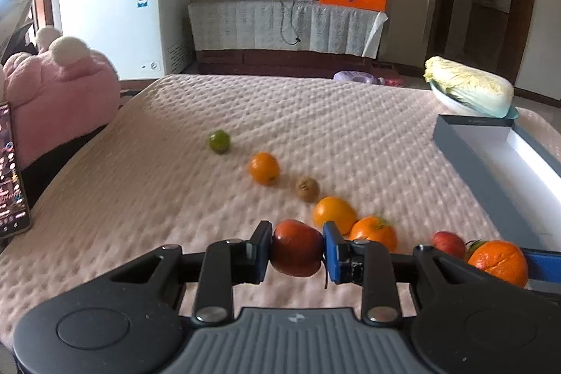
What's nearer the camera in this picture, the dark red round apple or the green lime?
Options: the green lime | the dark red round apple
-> the dark red round apple
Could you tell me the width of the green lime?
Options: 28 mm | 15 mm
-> 28 mm
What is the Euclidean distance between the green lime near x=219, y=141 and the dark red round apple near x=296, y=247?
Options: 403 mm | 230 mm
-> 230 mm
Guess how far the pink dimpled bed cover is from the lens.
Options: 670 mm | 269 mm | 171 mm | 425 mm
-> 269 mm
